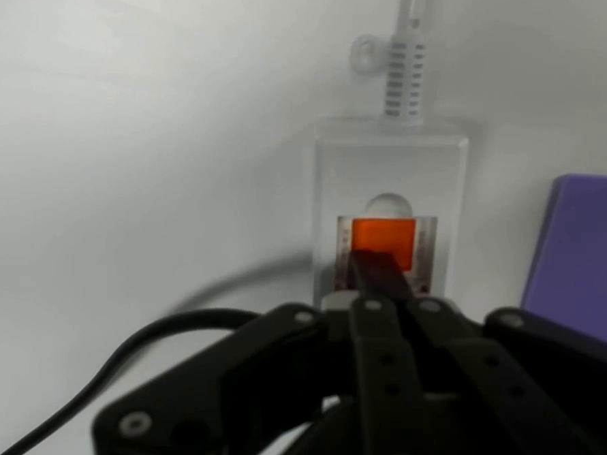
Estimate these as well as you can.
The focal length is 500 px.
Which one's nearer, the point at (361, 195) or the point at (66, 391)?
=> the point at (361, 195)
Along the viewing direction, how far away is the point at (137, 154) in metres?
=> 0.196 metres
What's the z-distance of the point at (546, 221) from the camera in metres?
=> 0.207 metres
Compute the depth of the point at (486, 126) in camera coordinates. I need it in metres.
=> 0.193 metres
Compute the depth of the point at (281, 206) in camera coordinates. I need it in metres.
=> 0.204 metres
